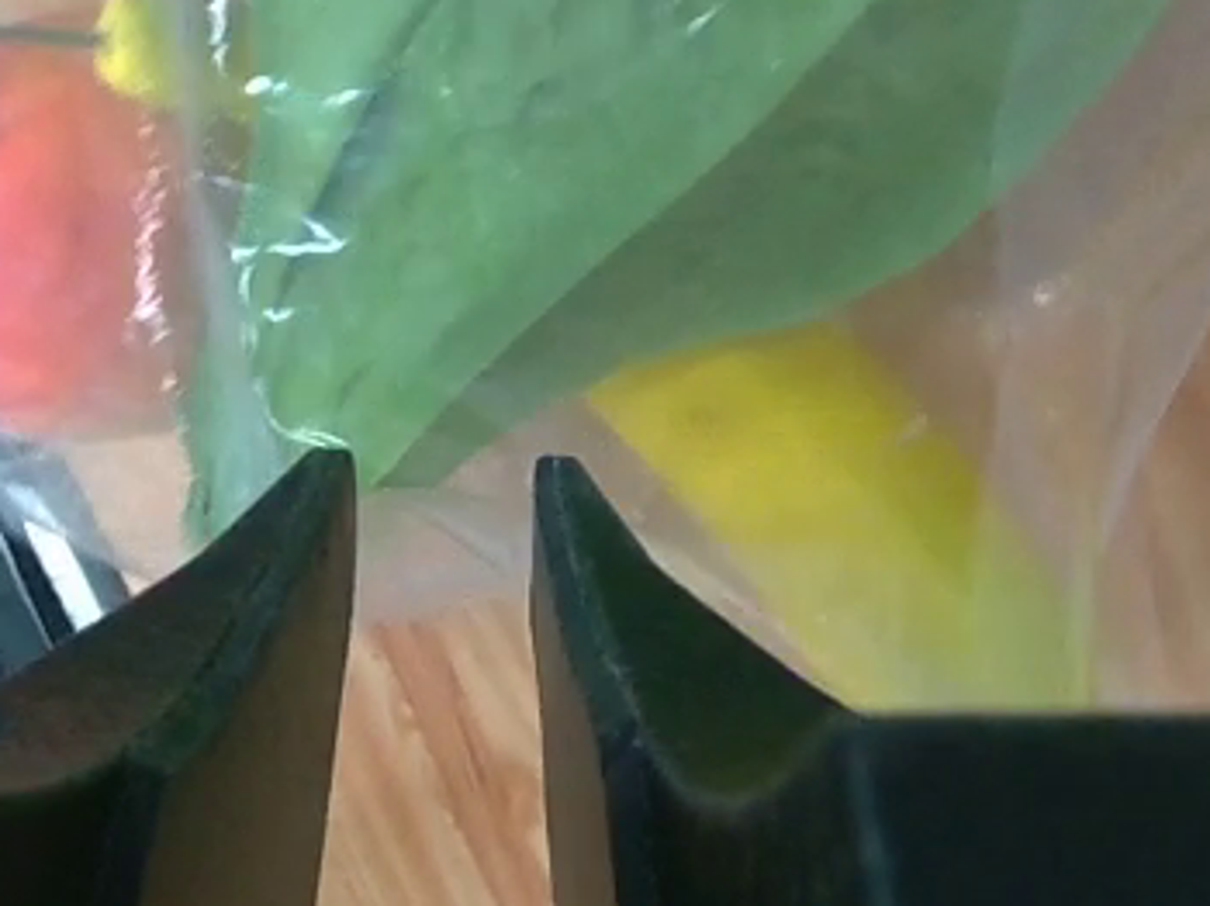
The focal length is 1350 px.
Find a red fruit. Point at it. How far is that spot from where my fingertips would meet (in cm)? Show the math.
Where the fingertips would meet: at (440, 490), depth ≈ 14.9 cm
Red fruit: at (29, 271), depth ≈ 20.4 cm
Forward = object depth - fingertip depth = 20.4 - 14.9 = 5.5 cm
Right of the fingertips ≈ -6.5 cm
Down from the fingertips ≈ -2.6 cm
Total distance = √(forward² + right² + down²) = √(5.5² + (-6.5)² + (-2.6)²) = 8.9 cm
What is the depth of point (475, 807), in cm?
28.2
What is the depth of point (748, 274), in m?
0.177
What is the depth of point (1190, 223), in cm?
19.7
